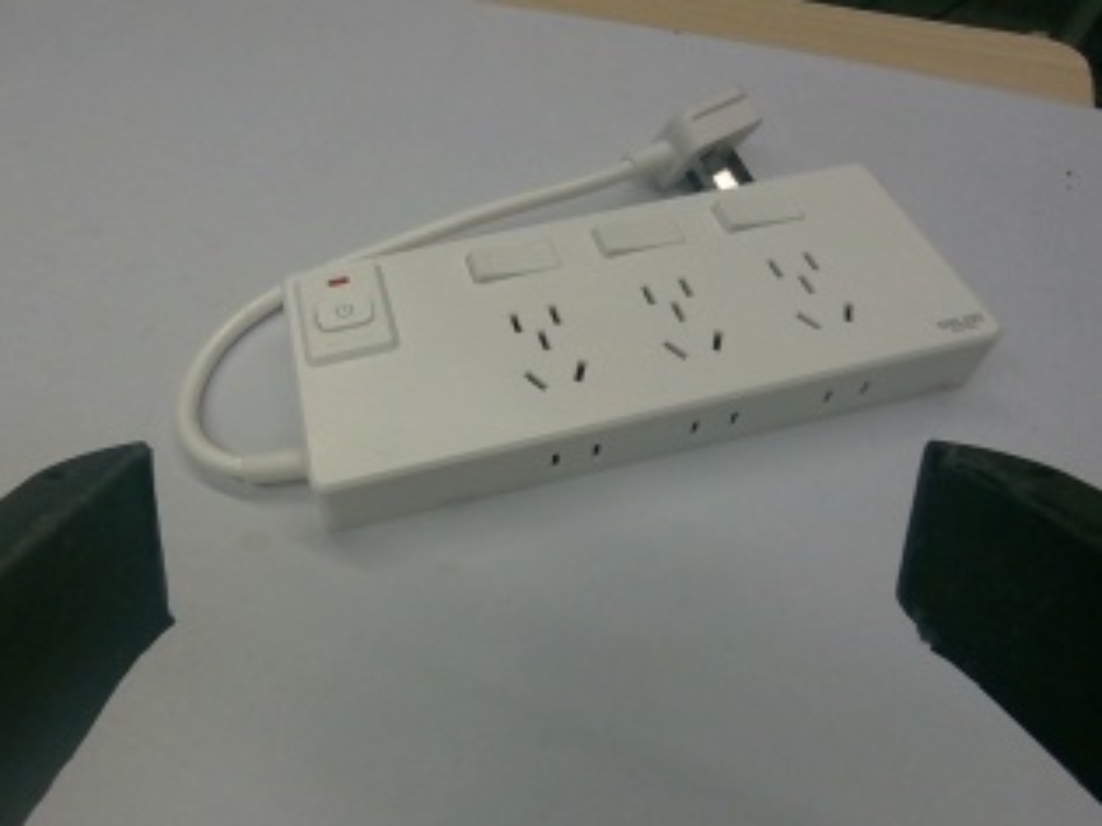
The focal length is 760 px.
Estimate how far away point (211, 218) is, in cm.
31.3
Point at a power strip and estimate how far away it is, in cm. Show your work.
Position in the image: (523, 358)
Edges: (302, 404), (940, 258)
Size in the image = sqrt((940 - 302)**2 + (404 - 258)**2) = 654 px
Physical size ~ 21.1 cm
Depth = focal length * physical size / size in the image = 760 * 21.1 / 654 = 24.5 cm
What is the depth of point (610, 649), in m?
0.205
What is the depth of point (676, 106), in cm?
34.0
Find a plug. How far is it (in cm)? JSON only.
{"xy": [690, 148], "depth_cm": 27.9}
